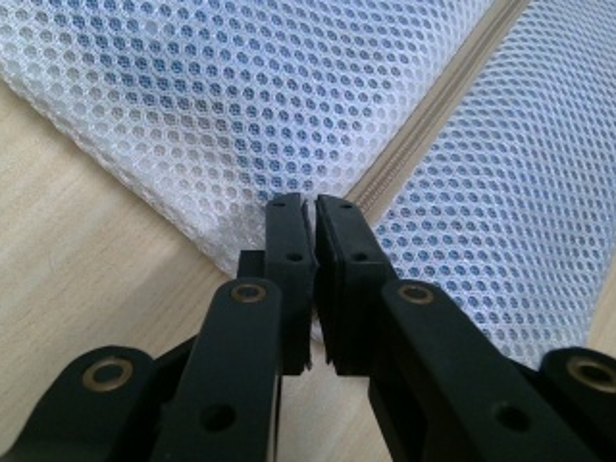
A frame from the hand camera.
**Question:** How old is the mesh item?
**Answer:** I can't tell its age from the photo.

**Question:** What's the camera depth reading for the spot at (89,226)?
**Answer:** 4 inches

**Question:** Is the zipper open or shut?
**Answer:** The visible part of the zipper is shut.

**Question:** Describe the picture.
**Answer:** A black robotic gripper is positioned over a white mesh item with a beige zipper, which has something blue showing through it and lies on a light wood-look surface.

